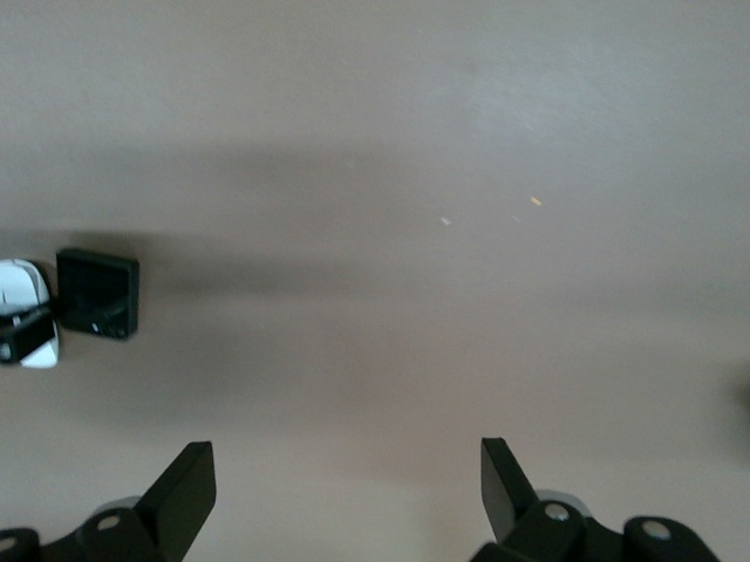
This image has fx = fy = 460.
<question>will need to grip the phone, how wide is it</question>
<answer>About 3.1 in</answer>
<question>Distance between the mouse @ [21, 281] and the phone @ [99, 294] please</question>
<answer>About 2.8 in</answer>
